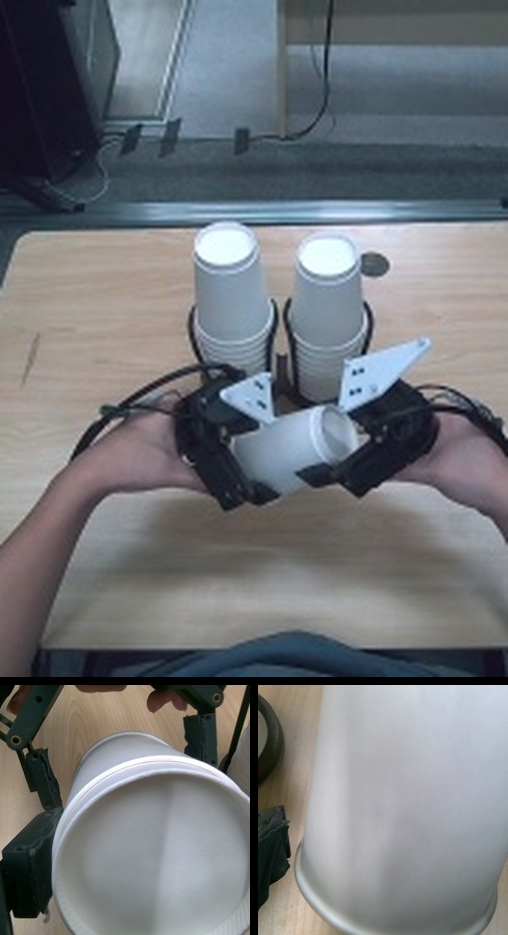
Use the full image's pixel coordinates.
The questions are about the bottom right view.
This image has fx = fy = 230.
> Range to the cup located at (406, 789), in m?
around 0.047 meters
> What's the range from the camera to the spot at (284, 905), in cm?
around 15.5 centimeters
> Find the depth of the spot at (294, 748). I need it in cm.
around 18.9 centimeters
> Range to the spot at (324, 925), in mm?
around 154 millimeters
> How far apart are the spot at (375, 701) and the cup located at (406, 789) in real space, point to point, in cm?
around 1.8 centimeters
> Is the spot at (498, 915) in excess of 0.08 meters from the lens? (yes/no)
yes
